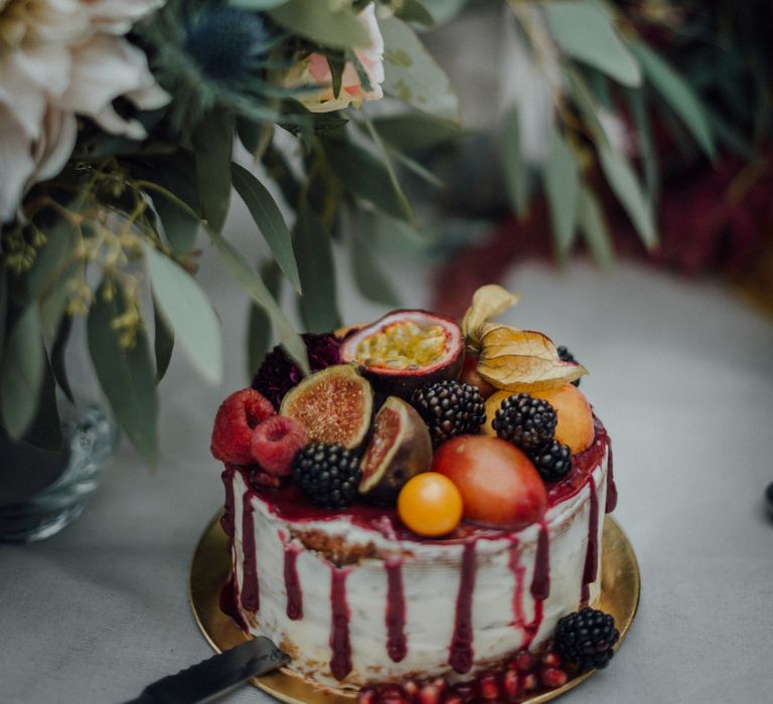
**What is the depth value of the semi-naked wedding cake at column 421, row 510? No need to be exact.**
About 19 in from the camera.

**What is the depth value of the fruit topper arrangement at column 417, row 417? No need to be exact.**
About 20 in from the camera.

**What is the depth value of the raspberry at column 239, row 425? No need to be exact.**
About 20 in from the camera.

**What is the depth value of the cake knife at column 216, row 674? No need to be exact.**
About 21 in from the camera.

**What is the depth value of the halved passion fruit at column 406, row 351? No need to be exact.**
About 22 in from the camera.

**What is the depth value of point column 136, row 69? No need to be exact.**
About 18 in from the camera.

